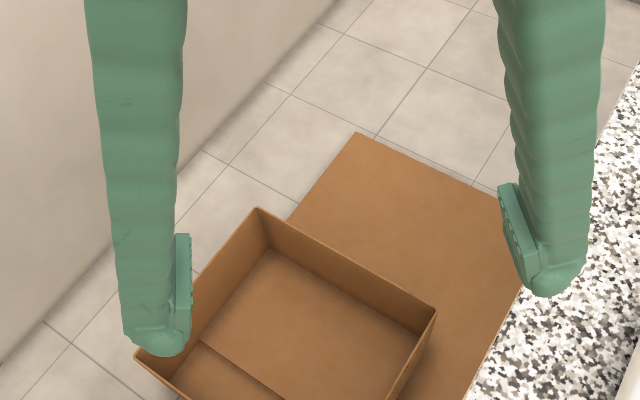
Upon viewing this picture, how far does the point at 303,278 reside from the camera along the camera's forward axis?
1360 mm

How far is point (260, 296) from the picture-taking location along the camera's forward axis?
134.3 cm

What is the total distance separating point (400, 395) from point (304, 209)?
0.514m

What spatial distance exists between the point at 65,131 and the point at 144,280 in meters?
1.088

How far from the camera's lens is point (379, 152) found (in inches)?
60.64

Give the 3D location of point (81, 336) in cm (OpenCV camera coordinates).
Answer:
(-56.6, 32.4, 134.0)

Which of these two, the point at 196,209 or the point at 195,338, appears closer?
the point at 195,338

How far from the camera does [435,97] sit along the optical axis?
165.5cm

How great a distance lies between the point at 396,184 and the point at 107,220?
0.738m

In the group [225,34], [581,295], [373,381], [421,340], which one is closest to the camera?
[581,295]

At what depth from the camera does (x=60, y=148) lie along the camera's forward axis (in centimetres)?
116.8

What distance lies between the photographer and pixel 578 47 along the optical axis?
12.2cm

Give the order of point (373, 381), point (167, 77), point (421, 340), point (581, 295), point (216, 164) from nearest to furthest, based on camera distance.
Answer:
1. point (167, 77)
2. point (581, 295)
3. point (421, 340)
4. point (373, 381)
5. point (216, 164)

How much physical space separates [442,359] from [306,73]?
0.944 m

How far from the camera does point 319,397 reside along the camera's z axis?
1.214 meters

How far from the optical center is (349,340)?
1.274 meters

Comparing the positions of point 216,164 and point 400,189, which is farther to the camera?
point 216,164

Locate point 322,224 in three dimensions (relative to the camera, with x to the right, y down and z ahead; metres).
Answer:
(0.006, 0.062, 1.435)

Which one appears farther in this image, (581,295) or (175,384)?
(175,384)

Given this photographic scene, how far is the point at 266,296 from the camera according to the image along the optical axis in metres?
1.342

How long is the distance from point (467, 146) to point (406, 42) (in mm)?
435

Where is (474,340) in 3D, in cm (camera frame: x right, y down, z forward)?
(34.4, 31.3, 125.7)

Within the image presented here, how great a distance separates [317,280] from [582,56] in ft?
4.108
